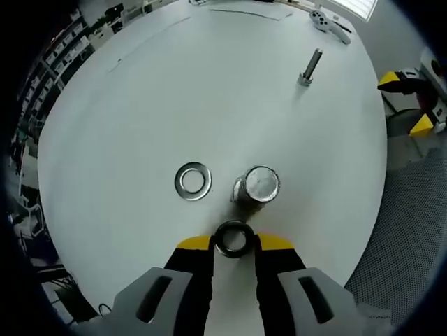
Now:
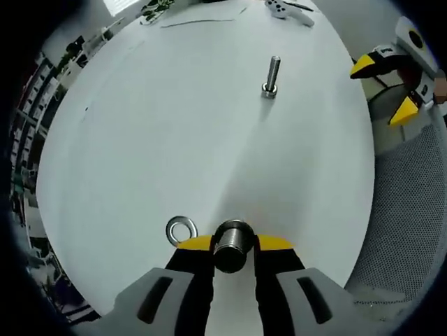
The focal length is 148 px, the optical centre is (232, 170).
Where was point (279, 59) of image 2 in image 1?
[321, 52]
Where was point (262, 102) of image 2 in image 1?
[296, 87]
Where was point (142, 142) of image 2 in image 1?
[176, 90]
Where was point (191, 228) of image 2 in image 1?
[206, 177]
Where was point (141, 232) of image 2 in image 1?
[146, 174]
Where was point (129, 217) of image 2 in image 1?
[137, 157]
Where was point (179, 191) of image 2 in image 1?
[204, 138]
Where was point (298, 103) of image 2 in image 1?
[328, 97]
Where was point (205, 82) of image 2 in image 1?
[249, 59]
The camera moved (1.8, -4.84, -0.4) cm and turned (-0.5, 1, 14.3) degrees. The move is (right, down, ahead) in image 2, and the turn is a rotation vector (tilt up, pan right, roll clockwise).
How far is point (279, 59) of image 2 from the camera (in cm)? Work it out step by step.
Match in image 1: (321, 52)
Lens distortion: too large to triangulate
Depth ≈ 11.0 cm
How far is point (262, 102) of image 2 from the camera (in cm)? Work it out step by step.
Match in image 1: (296, 87)
Lens distortion: too large to triangulate
Depth ≈ 16.9 cm
